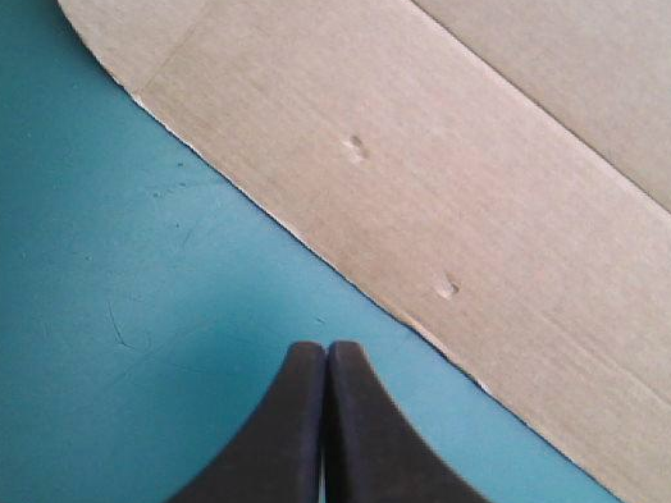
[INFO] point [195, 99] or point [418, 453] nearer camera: point [418, 453]
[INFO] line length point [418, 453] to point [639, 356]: 223 millimetres
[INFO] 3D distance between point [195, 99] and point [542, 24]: 148 millimetres
